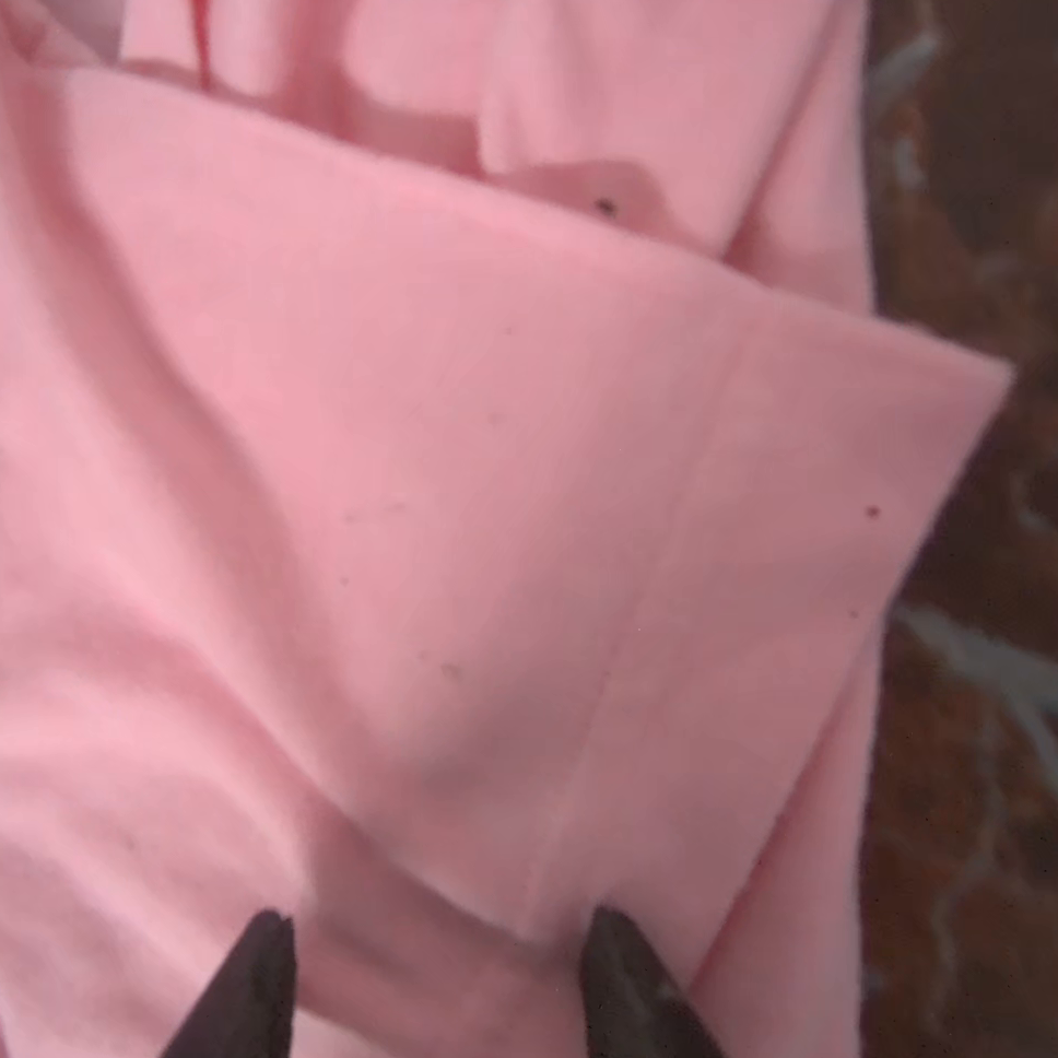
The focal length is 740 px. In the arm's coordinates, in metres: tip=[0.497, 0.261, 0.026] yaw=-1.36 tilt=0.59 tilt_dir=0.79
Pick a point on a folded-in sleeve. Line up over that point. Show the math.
Folded-in sleeve: pixel (206, 491)
Where the gripper would land: (438, 922)
Error right in the picture ≈ -0.031 m
Error up in the picture ≈ 0.055 m
Picture right, in the arm's axes = (cos(yaw), sin(yaw)) = (cos(-1.36), sin(-1.36)) = (0.209, -0.978)
Picture up, in the arm's axes = (-sin(yaw), cos(yaw)) = (0.978, 0.209)
Move = error right × picture right + error up × picture up = -0.031 × (0.209, -0.978) + 0.055 × (0.978, 0.209) = (0.047, 0.042) m
Target = tip + move = (0.497, 0.261) + (0.047, 0.042) = (0.544, 0.303) m
Distance to move = √(0.047² + 0.042²) = 0.063 m
Already lined up (within 0.02 m)? 0.063 ≥ 0.02, so no
